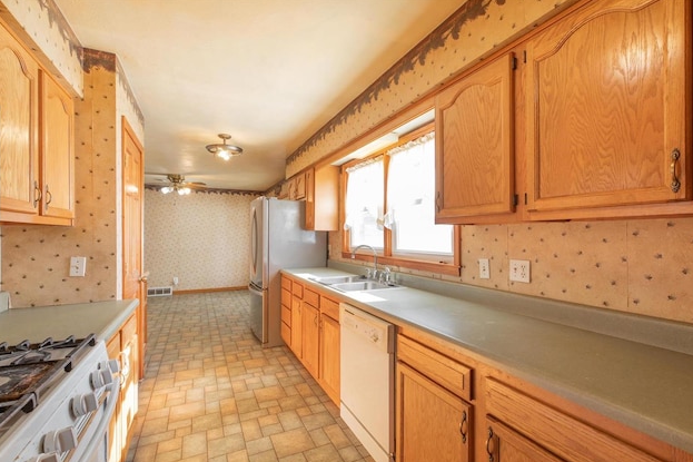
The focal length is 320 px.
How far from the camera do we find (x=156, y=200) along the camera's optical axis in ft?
21.6

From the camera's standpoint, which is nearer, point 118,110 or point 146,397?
point 118,110

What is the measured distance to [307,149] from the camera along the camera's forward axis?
146 inches

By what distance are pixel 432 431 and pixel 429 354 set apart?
1.05ft

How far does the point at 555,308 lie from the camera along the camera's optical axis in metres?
1.39

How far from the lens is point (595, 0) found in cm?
104

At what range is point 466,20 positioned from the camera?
1.51 metres

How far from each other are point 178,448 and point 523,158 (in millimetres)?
2407

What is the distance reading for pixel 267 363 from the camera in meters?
3.14

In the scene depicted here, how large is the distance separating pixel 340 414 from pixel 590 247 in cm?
180

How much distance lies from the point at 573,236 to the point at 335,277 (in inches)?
79.1

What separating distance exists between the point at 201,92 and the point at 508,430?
2769mm

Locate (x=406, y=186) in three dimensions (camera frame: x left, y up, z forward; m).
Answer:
(-0.49, 0.36, 2.57)

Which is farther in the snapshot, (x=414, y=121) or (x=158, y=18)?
(x=414, y=121)

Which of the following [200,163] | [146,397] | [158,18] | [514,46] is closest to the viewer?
[514,46]

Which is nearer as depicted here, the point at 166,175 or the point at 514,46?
the point at 514,46

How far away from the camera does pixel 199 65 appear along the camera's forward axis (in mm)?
2063

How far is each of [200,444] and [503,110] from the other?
2438 millimetres

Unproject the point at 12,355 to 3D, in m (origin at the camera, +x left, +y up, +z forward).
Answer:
(1.16, -0.43, 1.11)

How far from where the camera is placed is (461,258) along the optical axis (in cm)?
193

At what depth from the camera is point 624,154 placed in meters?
0.97

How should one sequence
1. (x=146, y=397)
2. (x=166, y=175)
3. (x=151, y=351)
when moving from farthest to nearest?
1. (x=166, y=175)
2. (x=151, y=351)
3. (x=146, y=397)

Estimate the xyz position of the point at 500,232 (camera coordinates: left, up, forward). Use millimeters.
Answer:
(-821, -6, 1693)
